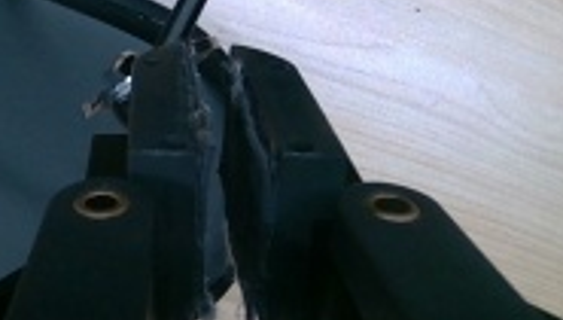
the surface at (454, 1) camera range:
0.333m
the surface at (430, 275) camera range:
0.066m
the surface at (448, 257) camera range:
0.069m
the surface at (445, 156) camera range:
0.329m
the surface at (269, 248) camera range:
0.083m
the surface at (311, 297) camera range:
0.086m
